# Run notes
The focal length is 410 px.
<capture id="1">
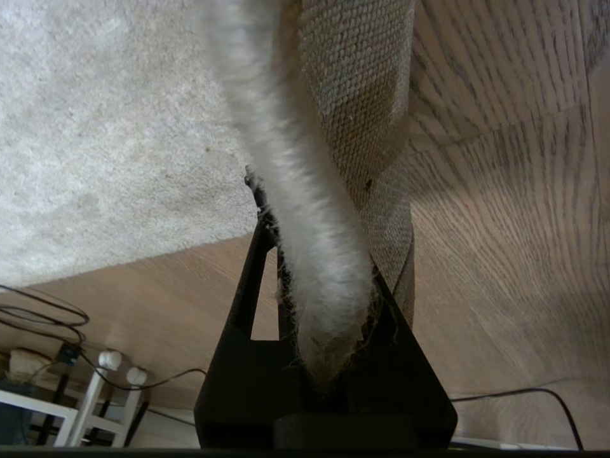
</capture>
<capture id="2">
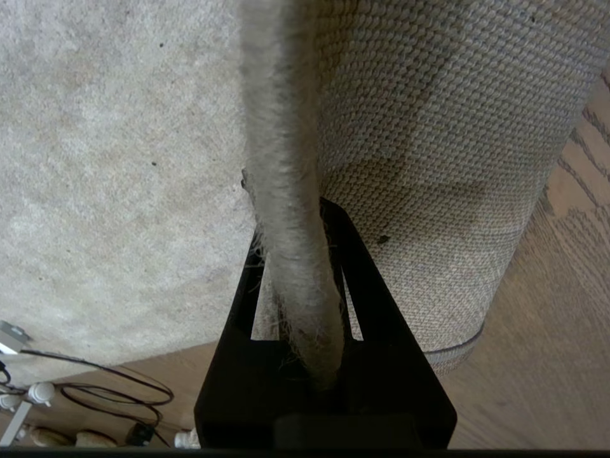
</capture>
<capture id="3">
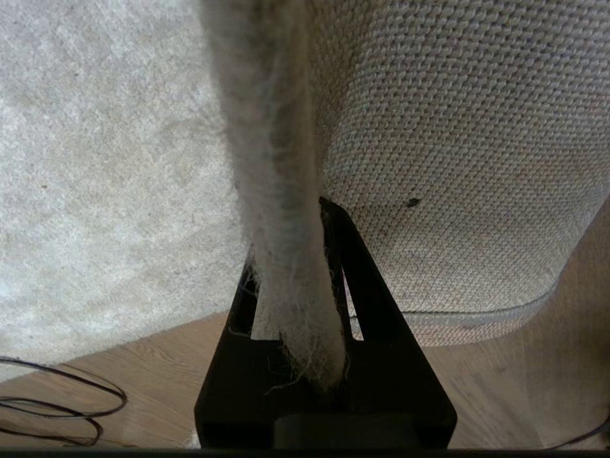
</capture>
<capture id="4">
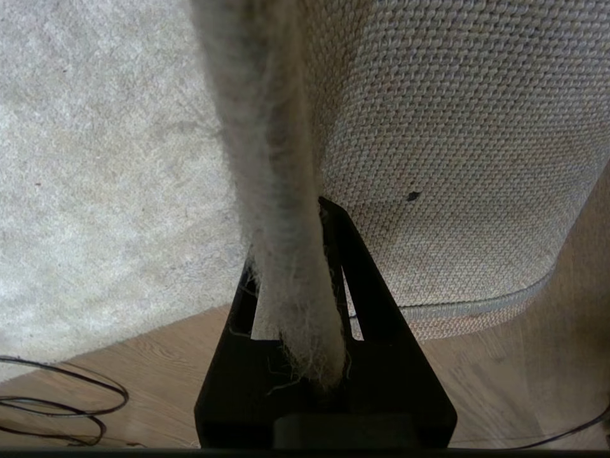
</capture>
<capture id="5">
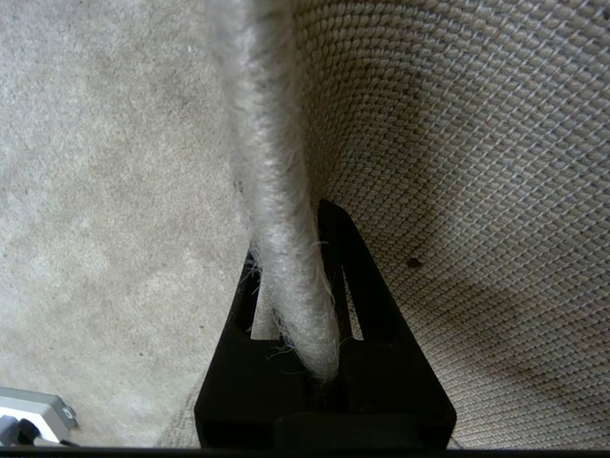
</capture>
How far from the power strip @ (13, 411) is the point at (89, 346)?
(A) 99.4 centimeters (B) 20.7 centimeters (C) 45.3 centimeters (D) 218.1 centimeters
B
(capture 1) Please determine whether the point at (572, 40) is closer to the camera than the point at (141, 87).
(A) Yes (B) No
A
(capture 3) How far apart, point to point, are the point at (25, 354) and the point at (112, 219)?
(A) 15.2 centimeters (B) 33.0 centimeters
B
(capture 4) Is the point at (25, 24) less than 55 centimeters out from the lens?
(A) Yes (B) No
A
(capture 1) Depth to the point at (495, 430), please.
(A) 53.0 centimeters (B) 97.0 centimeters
B
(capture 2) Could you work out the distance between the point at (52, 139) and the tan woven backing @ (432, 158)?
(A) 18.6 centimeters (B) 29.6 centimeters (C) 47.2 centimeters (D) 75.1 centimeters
B
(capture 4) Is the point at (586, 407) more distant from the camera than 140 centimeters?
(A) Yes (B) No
B
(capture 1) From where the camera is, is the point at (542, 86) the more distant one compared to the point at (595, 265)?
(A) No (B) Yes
A
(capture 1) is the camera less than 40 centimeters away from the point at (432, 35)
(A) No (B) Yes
B
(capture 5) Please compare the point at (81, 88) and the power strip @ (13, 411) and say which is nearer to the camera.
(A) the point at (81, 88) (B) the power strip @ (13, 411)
A
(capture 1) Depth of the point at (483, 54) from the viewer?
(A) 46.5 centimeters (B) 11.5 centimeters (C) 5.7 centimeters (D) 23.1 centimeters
D
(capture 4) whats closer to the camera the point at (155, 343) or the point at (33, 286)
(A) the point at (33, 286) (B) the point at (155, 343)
A
